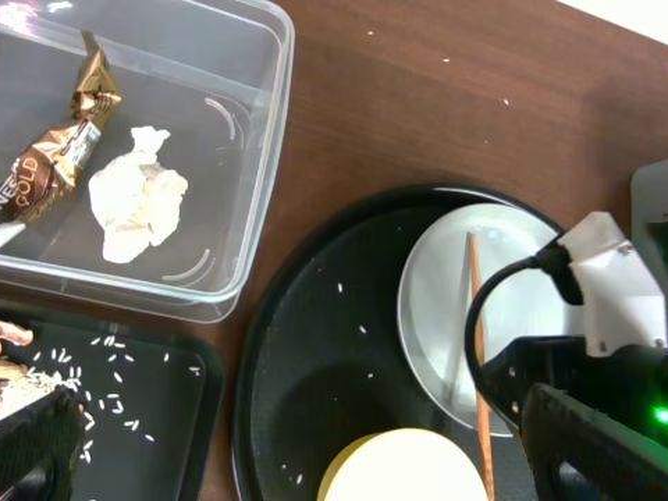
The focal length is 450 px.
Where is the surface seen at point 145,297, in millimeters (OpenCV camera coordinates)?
(-133, 33, 310)

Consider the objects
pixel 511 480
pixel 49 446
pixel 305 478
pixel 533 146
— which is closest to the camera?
pixel 49 446

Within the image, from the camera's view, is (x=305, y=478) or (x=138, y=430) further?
(x=305, y=478)

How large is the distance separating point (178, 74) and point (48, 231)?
6.09 inches

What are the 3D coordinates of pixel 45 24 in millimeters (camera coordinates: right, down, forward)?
(-217, -170, 323)

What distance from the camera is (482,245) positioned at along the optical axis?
0.405 metres

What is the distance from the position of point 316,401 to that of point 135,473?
131mm

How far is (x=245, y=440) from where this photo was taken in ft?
1.009

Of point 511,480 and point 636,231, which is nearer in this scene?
point 511,480

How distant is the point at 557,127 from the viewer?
47.3 cm

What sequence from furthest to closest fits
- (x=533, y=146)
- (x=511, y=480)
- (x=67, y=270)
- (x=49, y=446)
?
(x=533, y=146)
(x=511, y=480)
(x=67, y=270)
(x=49, y=446)

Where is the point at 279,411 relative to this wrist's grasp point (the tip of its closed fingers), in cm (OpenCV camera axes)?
(-3.3, 8.2, 22.9)

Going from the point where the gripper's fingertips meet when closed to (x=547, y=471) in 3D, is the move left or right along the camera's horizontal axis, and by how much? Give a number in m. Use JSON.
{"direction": "right", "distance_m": 0.048}

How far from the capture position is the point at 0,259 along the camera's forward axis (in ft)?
0.866

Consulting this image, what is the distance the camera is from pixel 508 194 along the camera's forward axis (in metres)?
0.435

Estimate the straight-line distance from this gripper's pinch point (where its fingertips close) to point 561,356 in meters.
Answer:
0.201

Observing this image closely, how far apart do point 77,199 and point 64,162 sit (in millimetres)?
32

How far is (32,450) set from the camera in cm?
7.5

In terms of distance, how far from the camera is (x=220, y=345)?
32.3 centimetres

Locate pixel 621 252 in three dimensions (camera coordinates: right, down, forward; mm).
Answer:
(148, 1, 241)

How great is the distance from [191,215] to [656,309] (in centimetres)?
28.9

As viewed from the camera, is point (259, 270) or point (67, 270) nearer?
point (67, 270)

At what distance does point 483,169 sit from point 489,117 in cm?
5.6

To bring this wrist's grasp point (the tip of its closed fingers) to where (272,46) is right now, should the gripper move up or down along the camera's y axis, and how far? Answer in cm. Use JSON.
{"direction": "up", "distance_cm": 16.5}

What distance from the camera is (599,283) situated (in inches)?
9.62

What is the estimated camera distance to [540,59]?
0.487 metres

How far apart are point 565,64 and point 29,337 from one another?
0.558 meters
